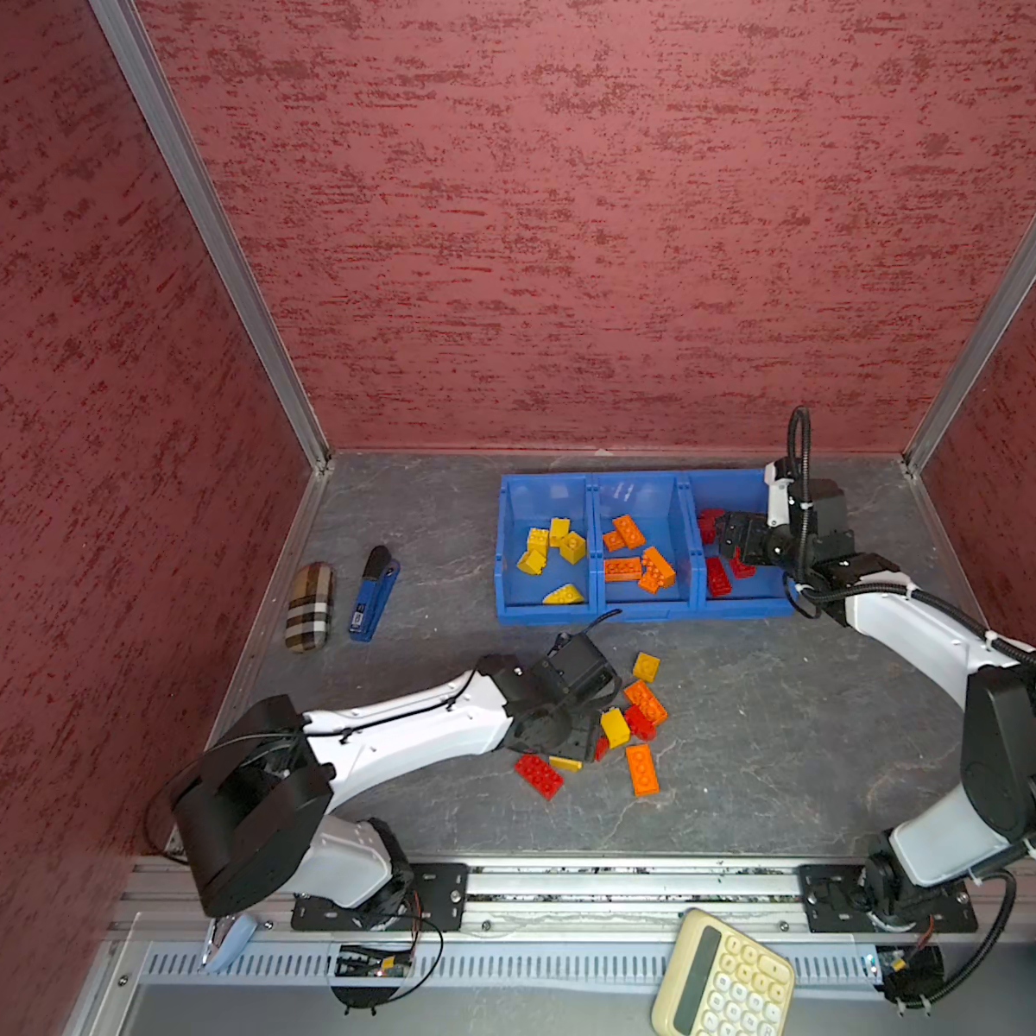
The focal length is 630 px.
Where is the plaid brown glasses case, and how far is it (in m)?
(312, 590), 1.002 m
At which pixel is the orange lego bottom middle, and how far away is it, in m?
(641, 763), 0.857 m
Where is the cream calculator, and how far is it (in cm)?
(718, 978), 69.2 cm
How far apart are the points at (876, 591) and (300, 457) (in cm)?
107.1
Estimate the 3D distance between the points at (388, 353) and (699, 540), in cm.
62.7
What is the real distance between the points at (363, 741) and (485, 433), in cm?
83.9
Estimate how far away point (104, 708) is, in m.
0.729
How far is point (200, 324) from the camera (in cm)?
91.0
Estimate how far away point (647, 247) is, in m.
0.928
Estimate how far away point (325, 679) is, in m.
0.945
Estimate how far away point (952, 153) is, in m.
0.834
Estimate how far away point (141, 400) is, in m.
0.782
